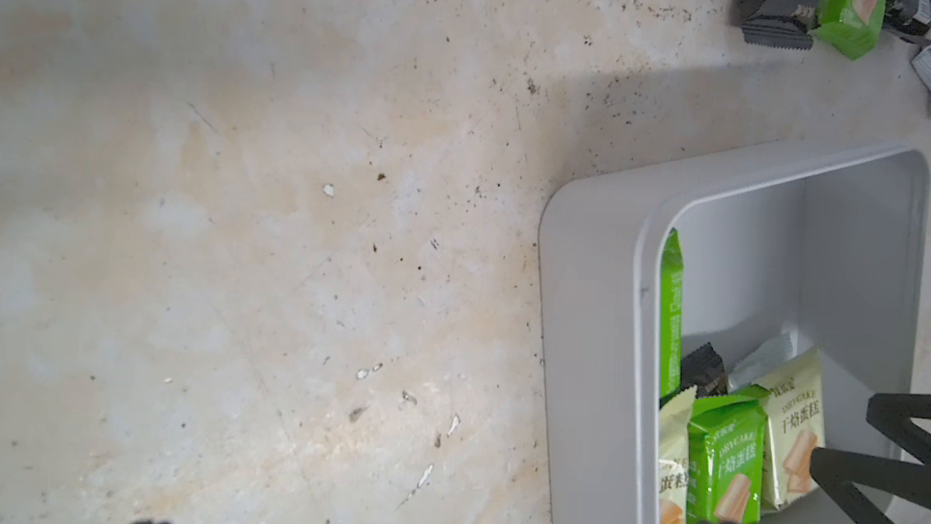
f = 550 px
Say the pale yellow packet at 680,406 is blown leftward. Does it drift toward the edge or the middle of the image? the middle
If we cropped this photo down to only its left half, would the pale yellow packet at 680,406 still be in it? no
